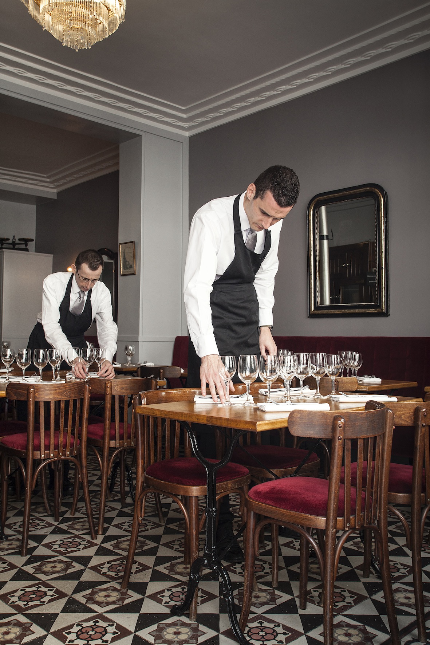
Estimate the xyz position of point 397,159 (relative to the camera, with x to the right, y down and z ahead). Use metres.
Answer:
(1.59, -1.42, 4.68)

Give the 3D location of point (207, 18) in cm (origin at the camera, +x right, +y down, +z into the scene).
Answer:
(-6, -258, 454)

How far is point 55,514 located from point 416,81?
4.36 m

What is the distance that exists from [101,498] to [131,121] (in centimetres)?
468

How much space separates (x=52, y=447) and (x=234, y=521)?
1.13 metres

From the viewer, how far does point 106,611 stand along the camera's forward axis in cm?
202

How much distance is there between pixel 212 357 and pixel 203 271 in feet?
1.44

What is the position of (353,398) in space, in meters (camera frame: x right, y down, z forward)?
(0.56, 0.31, 2.19)

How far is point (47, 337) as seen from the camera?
3828 mm

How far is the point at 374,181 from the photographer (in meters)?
4.84

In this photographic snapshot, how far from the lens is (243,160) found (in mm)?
6000

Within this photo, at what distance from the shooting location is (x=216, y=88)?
5809 mm

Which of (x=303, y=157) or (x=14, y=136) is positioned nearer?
(x=303, y=157)

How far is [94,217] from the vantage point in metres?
8.20

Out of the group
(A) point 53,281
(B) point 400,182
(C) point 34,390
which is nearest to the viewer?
(C) point 34,390

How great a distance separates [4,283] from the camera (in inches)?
338

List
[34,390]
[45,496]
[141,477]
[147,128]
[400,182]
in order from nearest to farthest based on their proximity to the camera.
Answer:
[141,477], [34,390], [45,496], [400,182], [147,128]

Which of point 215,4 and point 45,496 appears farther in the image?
point 215,4

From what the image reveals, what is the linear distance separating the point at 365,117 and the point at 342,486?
395 cm

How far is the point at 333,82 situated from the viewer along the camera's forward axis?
516 centimetres

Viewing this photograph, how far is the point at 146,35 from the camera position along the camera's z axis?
15.7 feet

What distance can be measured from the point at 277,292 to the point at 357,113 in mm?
1883
